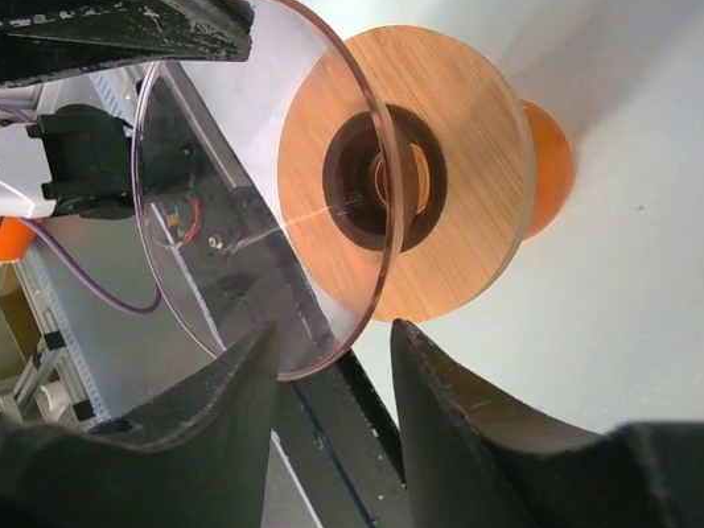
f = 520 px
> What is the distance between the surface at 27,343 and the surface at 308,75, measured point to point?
I get 1375 mm.
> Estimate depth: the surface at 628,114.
279 mm.
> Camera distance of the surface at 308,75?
Around 177 mm.
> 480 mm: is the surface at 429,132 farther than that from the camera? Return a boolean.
false
